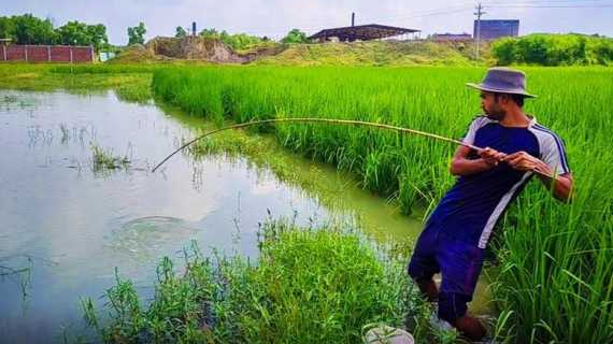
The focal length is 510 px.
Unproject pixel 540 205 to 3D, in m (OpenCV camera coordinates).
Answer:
(1.18, 0.17, 2.57)

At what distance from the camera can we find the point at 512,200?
2.15 meters

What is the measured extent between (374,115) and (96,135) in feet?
15.2

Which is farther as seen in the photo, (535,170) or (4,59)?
(4,59)

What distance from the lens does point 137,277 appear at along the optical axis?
9.88 feet

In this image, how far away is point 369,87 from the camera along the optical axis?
28.6ft

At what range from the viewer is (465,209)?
7.16ft

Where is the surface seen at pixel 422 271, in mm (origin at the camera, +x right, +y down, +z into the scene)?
(563, 484, 2477)

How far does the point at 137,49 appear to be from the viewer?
45.7 m

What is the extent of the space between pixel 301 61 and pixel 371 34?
45.2 ft

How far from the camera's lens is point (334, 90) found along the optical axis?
8.06 meters

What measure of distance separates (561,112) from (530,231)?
3305mm

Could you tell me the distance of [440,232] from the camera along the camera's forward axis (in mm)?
2261

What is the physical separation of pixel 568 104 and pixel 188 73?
12.0 metres

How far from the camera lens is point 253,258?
328 cm

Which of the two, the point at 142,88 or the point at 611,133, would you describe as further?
the point at 142,88

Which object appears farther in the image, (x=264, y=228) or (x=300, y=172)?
(x=300, y=172)

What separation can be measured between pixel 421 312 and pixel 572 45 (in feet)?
120

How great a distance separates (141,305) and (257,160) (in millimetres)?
3722

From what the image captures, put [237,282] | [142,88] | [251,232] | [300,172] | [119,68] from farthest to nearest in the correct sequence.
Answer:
[119,68] > [142,88] > [300,172] > [251,232] > [237,282]

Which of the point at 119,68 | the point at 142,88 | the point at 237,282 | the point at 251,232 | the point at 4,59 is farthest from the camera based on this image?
the point at 4,59

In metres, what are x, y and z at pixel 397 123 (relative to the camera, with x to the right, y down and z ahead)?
(0.94, -0.50, 5.24)

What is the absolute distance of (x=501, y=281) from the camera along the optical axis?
260 centimetres
